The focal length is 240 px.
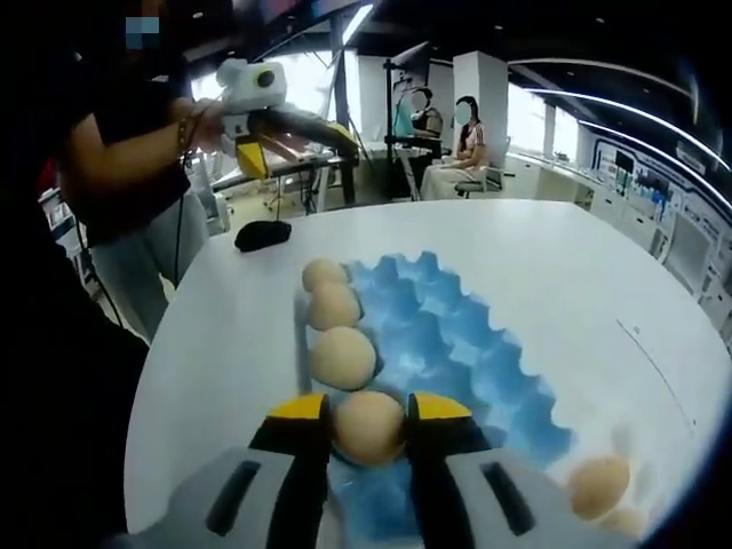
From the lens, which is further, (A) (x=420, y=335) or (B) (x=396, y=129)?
(B) (x=396, y=129)

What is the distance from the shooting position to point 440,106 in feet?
11.539

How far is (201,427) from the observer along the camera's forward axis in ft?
0.413

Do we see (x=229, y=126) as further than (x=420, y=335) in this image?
Yes

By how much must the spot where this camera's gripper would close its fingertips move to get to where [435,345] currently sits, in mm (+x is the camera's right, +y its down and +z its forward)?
(35, -11, 32)

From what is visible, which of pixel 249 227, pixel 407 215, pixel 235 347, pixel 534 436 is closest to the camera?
pixel 534 436

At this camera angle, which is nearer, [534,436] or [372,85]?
[534,436]

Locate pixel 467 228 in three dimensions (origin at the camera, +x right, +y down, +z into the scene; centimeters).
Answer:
(17.6, -9.7, 39.9)

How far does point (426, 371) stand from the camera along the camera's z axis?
5.83 inches

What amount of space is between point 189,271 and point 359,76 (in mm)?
4472

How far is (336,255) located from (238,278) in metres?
0.140

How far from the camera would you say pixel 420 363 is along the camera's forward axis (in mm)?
154

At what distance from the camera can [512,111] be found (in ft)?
11.723

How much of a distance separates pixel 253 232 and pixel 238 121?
0.617 feet

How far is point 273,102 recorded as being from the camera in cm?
21.0

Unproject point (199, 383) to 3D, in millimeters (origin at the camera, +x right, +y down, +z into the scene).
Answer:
(-148, 89, 158)

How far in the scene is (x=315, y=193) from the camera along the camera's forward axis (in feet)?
6.180

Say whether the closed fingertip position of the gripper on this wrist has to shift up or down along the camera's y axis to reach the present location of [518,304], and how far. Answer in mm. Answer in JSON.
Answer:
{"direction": "up", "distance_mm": 30}

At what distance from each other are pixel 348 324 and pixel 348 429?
83mm

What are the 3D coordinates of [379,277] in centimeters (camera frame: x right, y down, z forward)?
(1.0, -0.5, 24.0)

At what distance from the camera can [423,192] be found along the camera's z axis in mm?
2016

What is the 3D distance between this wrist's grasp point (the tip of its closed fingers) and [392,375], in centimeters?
0.6

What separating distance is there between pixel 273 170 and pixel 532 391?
54.1cm

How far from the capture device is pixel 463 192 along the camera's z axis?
5.917 feet

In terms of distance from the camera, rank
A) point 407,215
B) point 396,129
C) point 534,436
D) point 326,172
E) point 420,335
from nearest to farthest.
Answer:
point 534,436
point 420,335
point 407,215
point 396,129
point 326,172

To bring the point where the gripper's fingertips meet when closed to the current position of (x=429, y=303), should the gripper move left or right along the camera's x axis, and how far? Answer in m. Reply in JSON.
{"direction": "right", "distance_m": 0.036}

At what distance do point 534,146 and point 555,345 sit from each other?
6408mm
